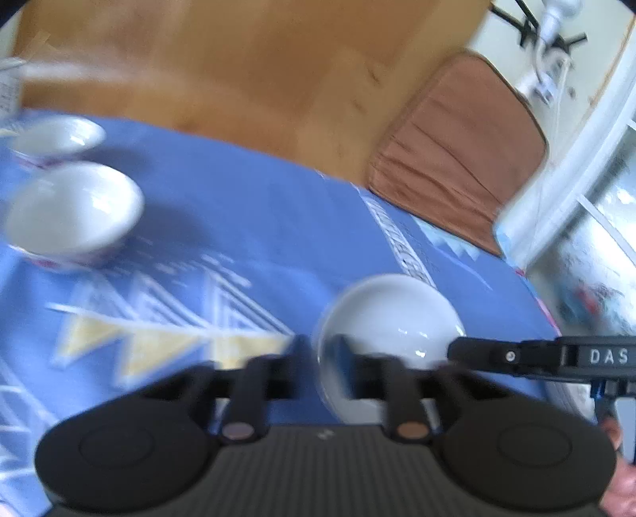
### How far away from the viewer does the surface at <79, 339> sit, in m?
0.105 meters, roughly.

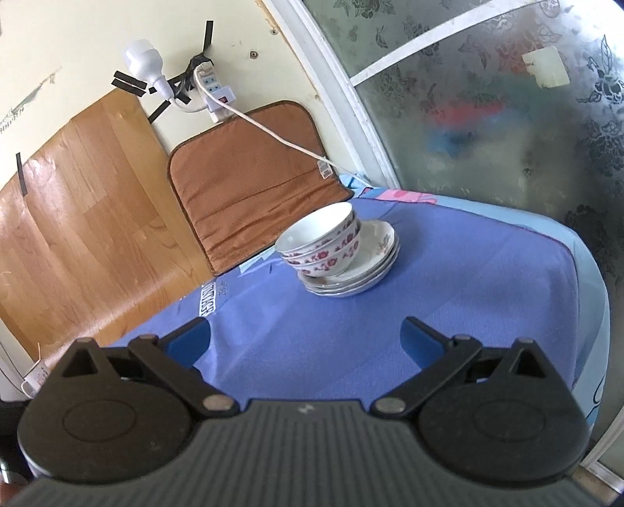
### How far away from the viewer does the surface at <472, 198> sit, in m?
0.506 meters, roughly.

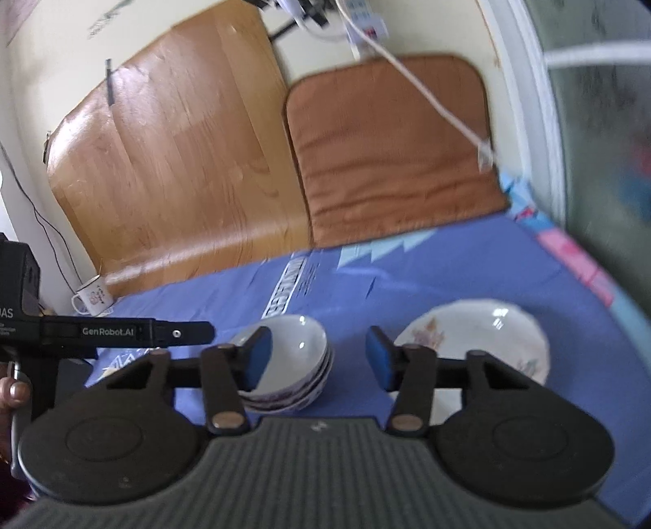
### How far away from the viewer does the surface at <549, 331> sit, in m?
0.190 meters, roughly.

